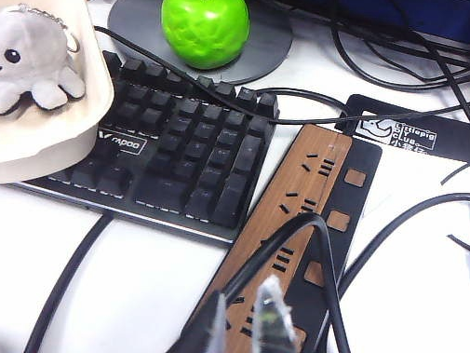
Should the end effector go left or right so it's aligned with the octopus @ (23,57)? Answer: Left
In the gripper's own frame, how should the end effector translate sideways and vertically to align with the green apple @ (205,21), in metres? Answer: Left: 0.06 m, down: 0.03 m
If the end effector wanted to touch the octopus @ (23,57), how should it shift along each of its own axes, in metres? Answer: Left: 0.17 m, down: 0.03 m, forward: 0.20 m
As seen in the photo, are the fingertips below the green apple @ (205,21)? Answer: Yes
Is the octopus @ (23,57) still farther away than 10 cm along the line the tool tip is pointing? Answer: Yes
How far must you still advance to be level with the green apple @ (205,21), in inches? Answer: 12 in
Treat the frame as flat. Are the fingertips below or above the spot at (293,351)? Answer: Above
